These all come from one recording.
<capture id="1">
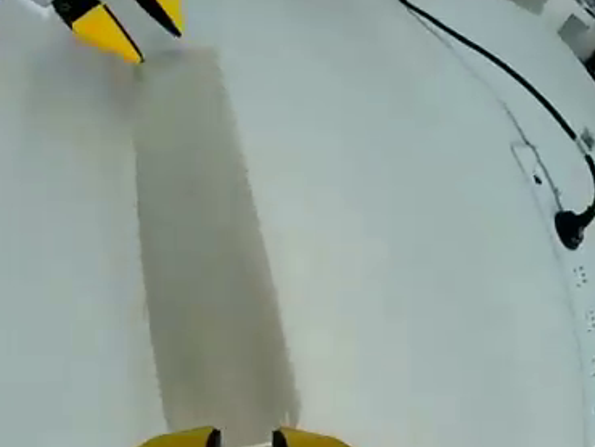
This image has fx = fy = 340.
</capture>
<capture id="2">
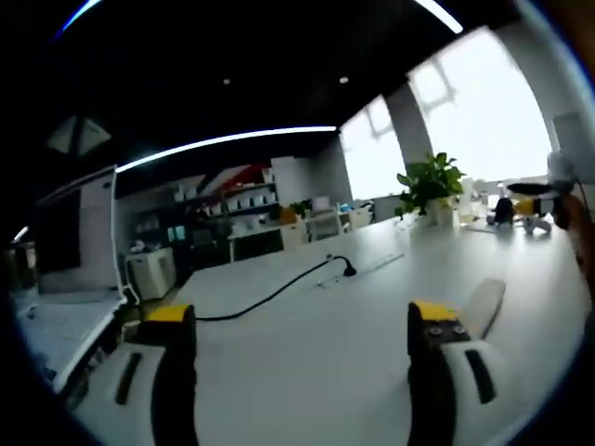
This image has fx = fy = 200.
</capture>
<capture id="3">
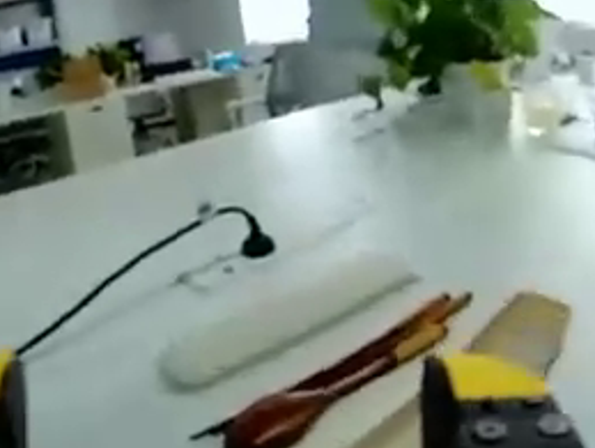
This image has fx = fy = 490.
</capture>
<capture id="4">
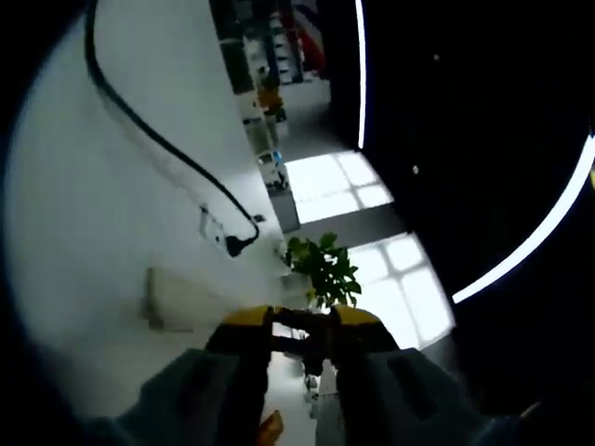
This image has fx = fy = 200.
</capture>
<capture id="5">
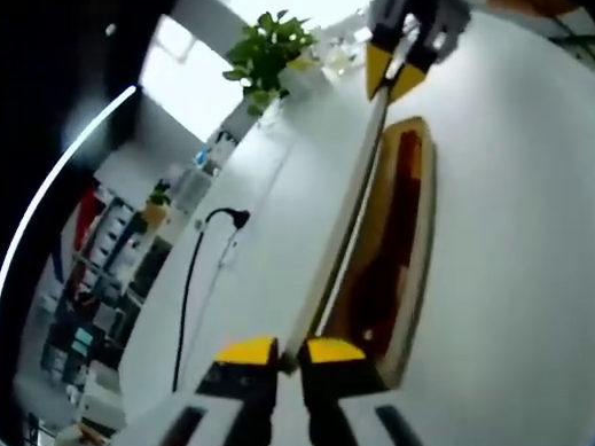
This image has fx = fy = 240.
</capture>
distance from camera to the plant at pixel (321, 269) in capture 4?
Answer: 887 mm from the camera.
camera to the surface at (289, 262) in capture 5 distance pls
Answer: That's 257 mm.
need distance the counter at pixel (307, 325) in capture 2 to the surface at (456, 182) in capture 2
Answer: I get 966 mm.
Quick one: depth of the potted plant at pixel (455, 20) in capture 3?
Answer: Approximately 860 mm.
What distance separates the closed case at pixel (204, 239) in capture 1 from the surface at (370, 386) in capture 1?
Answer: The distance is about 116 mm.
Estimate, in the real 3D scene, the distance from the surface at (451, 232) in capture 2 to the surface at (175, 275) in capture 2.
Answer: 3901 mm or so.
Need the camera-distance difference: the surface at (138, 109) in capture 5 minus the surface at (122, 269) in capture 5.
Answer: Just about 1165 mm.
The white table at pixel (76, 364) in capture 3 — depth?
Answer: The depth is 348 mm.
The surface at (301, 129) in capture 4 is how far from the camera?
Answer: Depth: 4832 mm.
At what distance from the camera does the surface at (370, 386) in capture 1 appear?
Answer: About 159 mm.
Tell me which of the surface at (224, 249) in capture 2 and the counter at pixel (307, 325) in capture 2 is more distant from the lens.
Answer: It would be the surface at (224, 249) in capture 2.
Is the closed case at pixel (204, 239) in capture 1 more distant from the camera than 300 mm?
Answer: No
